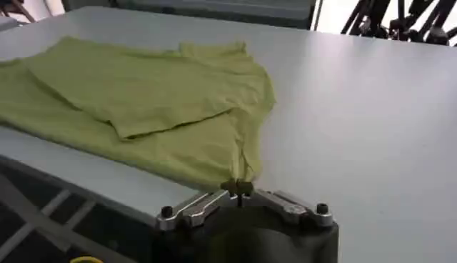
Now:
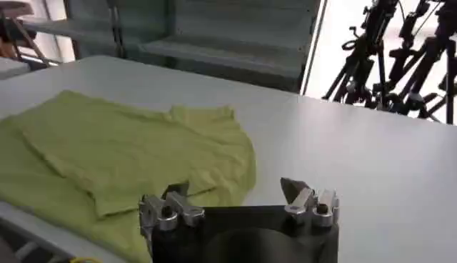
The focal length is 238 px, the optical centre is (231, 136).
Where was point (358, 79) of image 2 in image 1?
[372, 18]
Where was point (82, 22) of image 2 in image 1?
out of view
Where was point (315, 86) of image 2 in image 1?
[326, 28]
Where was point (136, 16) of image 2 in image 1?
out of view
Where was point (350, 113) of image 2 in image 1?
[368, 42]
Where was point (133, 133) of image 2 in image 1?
[143, 70]
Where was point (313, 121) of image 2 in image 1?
[328, 51]
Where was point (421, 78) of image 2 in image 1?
[445, 12]
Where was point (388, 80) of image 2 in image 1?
[407, 15]
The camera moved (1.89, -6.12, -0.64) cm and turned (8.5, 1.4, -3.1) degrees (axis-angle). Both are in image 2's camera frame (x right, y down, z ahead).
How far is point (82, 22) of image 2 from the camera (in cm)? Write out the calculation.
In image 1: out of view, so can't triangulate
Depth ≈ 172.1 cm
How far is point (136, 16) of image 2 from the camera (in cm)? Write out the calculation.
In image 1: out of view, so can't triangulate
Depth ≈ 155.9 cm
